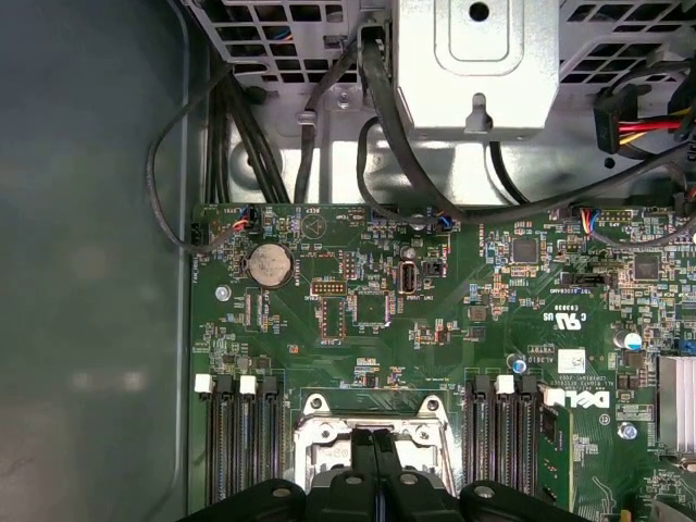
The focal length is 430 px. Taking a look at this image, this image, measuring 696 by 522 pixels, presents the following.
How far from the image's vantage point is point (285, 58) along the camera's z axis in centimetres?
19.4

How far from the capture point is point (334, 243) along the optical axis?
0.21m

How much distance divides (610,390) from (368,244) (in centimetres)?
13.6

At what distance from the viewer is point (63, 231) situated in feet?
0.41

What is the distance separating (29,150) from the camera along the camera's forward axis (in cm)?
11.1

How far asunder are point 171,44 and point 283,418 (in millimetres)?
180

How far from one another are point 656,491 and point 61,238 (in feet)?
0.88

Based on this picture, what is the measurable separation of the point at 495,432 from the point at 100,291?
0.18 metres

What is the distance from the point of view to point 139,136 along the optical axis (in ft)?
0.55

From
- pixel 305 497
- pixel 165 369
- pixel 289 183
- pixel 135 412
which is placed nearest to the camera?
pixel 305 497

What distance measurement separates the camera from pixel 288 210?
21.1 cm

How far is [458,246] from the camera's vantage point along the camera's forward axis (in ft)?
0.68

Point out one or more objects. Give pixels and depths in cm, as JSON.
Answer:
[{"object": "green motherboard", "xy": [435, 315], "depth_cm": 20.7}]

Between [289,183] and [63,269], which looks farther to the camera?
[289,183]

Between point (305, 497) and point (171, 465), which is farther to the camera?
point (171, 465)

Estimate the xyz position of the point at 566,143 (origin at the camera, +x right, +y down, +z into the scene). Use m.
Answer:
(0.112, -0.064, 0.221)

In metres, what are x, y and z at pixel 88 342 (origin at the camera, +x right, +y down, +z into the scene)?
(-0.083, 0.024, 0.136)

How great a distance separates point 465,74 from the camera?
0.420ft
